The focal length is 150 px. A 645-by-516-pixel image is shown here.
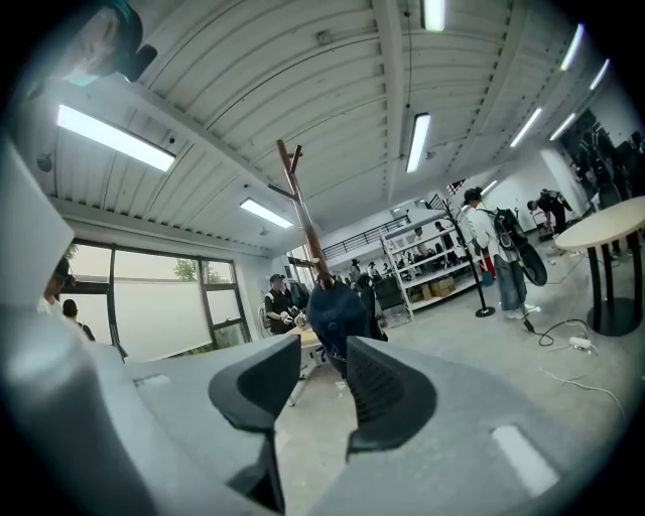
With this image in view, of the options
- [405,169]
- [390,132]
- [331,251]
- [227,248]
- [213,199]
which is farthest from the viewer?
[331,251]

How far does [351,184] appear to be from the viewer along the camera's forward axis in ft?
9.032

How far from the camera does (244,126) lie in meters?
1.151

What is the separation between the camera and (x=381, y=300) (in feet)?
8.850

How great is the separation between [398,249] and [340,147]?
7.211 feet

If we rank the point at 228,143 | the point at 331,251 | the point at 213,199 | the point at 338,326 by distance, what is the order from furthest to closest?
1. the point at 331,251
2. the point at 213,199
3. the point at 228,143
4. the point at 338,326

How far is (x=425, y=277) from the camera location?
114.66 inches

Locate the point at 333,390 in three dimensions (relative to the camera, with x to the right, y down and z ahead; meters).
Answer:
(0.097, 1.463, 1.392)

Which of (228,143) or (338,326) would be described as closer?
(338,326)

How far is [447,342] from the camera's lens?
1.407 metres

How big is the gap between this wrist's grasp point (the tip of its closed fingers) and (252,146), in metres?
2.048

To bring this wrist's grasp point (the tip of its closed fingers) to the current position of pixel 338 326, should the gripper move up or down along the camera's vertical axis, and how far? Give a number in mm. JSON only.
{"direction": "down", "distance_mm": 78}

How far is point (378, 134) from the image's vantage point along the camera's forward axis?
1721 mm

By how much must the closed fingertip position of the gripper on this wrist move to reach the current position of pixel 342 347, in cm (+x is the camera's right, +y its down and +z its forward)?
(4.4, 12.9, 18.3)

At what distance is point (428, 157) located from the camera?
194.1cm

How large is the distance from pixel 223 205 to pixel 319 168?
5.351ft

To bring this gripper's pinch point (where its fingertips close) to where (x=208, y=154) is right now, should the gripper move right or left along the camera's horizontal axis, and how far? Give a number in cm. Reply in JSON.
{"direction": "left", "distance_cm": 128.2}

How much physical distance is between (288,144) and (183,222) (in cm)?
213.7

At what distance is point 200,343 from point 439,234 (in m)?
5.339

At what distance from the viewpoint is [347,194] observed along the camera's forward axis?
3026 millimetres

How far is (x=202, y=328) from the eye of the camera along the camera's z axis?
229.3 cm

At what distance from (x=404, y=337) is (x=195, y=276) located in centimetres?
395.0

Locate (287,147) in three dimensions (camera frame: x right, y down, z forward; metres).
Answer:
(-0.451, -1.380, 1.602)

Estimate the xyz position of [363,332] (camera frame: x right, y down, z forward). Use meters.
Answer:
(0.085, 0.158, 0.309)

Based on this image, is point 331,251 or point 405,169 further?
point 331,251

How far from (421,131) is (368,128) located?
68.5cm

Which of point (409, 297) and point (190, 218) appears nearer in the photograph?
point (190, 218)
